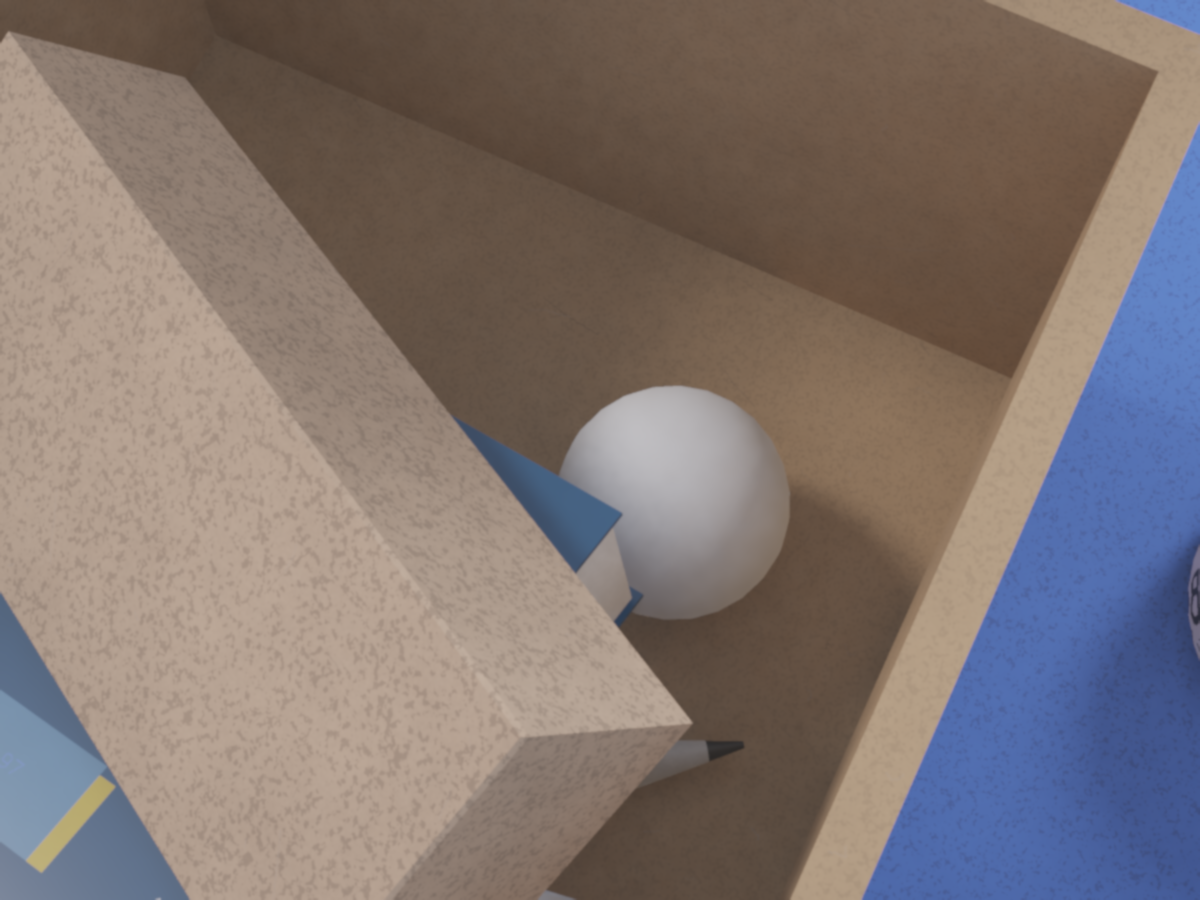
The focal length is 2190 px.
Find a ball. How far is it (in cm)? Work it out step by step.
Location: (685, 496)
Endpoints: (630, 394), (740, 597)
Span in pixels = sqrt((740 - 630)^2 + (597 - 394)^2) = 231 px
Physical span: about 5.5 cm
Depth = focal length * physical span / span in pixels = 2190 * 5.5 / 231 = 52.1 cm
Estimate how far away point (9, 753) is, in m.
0.420
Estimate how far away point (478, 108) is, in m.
0.574
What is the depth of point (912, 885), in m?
0.537
